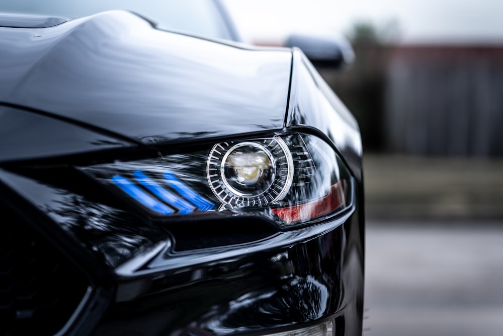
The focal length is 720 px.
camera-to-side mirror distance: 2.36 meters
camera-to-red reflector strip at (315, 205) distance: 1.24 meters
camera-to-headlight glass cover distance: 1.21 meters
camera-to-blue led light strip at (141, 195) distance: 1.16 meters
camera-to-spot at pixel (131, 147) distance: 1.17 meters
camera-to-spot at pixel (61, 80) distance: 1.24 meters
